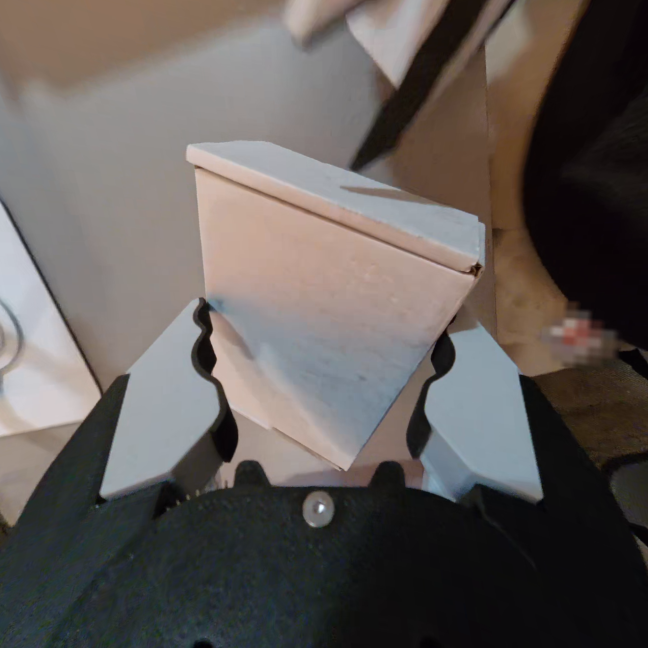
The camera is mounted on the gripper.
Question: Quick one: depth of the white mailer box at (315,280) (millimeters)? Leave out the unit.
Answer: 101

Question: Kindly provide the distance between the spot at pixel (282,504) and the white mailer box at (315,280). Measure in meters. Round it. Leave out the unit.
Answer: 0.07

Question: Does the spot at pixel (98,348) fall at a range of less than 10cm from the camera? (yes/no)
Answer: no

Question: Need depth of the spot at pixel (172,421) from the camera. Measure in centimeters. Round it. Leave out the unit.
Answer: 7

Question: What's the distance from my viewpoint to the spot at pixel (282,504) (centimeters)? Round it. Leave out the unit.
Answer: 5

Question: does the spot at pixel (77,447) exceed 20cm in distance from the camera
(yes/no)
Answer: no

